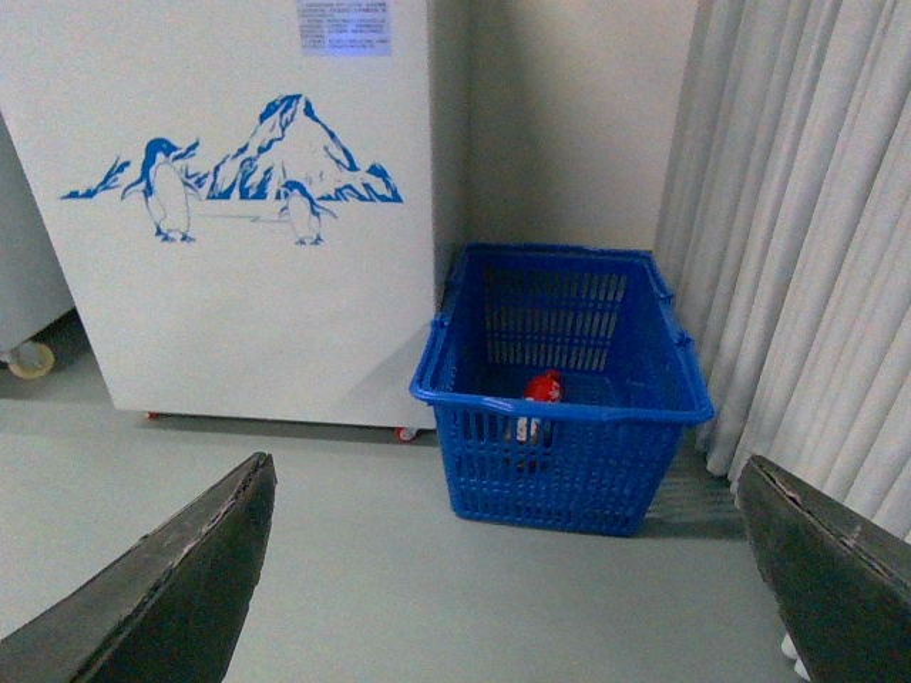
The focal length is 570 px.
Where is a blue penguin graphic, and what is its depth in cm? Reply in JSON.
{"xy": [162, 185], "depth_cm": 68.9}
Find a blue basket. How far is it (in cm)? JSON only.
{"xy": [530, 309], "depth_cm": 101.5}
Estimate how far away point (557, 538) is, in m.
0.769
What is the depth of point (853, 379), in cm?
52.1
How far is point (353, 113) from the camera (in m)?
0.634
